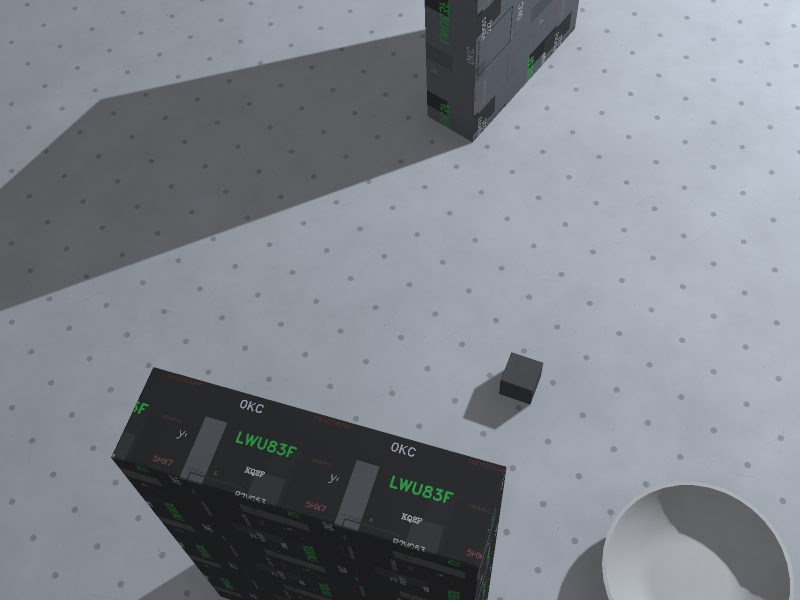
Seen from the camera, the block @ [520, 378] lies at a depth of 0.876 meters.
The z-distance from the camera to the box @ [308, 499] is 0.540 meters.
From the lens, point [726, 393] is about 0.893 meters away.
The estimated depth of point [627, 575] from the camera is 0.812 meters.
